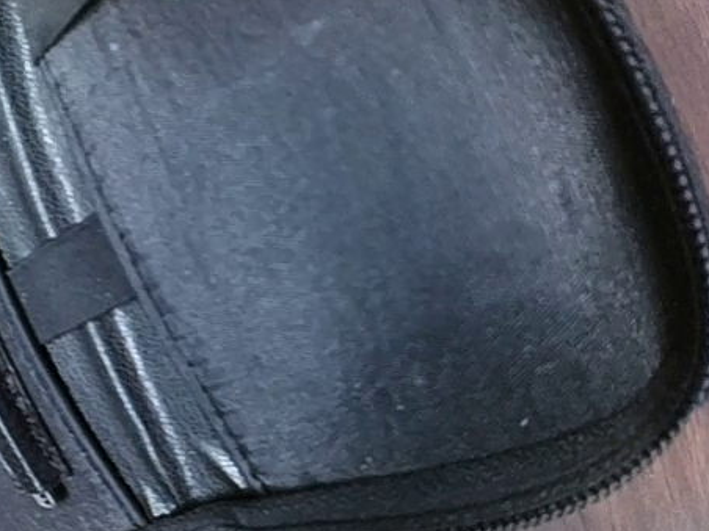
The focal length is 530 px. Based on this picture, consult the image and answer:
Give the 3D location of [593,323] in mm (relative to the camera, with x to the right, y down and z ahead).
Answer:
(39, 9, 80)

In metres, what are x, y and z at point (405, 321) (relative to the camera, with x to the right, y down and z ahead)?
(0.008, 0.009, 0.085)

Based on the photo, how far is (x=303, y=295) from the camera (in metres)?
0.087

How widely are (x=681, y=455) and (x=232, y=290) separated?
0.094 meters

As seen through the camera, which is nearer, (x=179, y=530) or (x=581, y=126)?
(x=581, y=126)

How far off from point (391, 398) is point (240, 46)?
63mm

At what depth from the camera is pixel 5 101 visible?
88 mm

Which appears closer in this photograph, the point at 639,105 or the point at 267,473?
the point at 639,105

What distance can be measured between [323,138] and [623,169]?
48 mm

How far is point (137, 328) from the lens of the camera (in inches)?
3.63

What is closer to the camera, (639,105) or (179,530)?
(639,105)

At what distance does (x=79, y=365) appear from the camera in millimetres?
98

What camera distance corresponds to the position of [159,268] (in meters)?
0.090

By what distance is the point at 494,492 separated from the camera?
0.082 metres

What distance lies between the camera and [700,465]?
0.296 feet

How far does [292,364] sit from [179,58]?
0.055 m

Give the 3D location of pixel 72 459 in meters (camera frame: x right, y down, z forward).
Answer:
(-0.064, 0.043, 0.103)

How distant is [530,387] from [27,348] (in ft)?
0.330

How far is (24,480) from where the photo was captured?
0.102 meters

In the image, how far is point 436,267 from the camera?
0.274 feet
